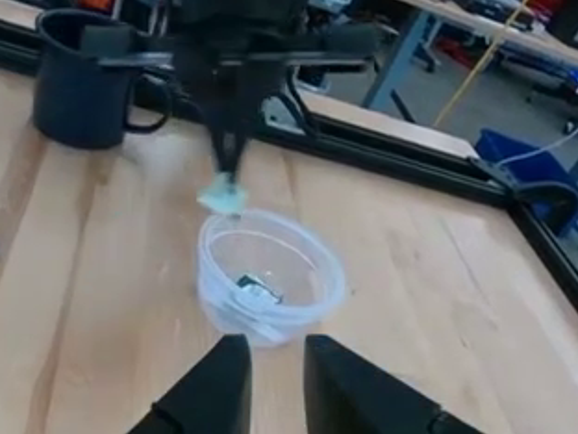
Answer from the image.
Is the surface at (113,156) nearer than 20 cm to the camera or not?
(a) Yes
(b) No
b

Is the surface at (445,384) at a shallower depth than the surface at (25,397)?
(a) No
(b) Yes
a

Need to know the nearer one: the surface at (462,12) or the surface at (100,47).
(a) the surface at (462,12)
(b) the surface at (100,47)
b

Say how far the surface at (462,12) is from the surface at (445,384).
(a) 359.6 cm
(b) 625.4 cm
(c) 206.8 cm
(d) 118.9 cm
c

